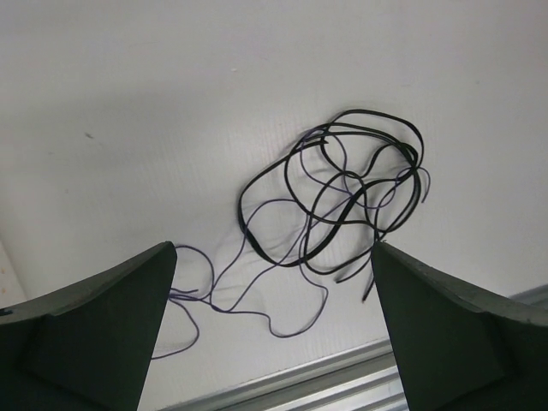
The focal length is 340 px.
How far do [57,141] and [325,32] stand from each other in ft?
0.82

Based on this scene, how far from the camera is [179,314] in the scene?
0.32 meters

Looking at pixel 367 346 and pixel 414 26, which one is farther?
pixel 367 346

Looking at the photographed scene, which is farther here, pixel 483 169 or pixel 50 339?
pixel 483 169

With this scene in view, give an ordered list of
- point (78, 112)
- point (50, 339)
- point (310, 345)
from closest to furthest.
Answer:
point (50, 339) < point (78, 112) < point (310, 345)

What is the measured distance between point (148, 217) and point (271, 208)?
11.1 centimetres

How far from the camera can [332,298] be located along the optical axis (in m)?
0.35

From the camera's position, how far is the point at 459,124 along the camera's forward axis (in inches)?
13.88

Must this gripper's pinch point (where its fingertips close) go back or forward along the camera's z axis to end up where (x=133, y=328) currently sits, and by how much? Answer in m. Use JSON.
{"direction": "back", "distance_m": 0.043}

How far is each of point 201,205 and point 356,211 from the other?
15.4 centimetres

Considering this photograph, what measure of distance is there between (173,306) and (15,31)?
0.837 ft

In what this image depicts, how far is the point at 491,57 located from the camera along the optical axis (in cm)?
34.7

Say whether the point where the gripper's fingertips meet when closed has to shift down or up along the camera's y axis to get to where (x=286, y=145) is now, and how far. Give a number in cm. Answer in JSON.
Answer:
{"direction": "up", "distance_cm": 7.8}

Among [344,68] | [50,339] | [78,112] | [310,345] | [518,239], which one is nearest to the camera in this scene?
[50,339]

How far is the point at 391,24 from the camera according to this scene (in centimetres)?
31.7

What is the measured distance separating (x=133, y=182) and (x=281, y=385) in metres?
0.26

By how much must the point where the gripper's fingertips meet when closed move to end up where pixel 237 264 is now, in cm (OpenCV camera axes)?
(-3.5, 3.4, 17.4)

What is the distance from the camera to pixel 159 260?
0.13m

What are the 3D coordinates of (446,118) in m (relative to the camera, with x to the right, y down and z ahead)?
(0.178, -0.096, 0.348)

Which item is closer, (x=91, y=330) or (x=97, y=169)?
(x=91, y=330)

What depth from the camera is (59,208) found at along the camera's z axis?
27.9 cm

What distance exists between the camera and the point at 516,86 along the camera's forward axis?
14.20 inches

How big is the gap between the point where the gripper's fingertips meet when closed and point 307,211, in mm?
177

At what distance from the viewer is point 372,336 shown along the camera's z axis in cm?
37.6

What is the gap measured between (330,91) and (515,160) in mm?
235

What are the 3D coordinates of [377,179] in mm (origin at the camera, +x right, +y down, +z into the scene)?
(103, -32, 342)

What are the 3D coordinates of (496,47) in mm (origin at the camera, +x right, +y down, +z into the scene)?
(230, -170, 347)
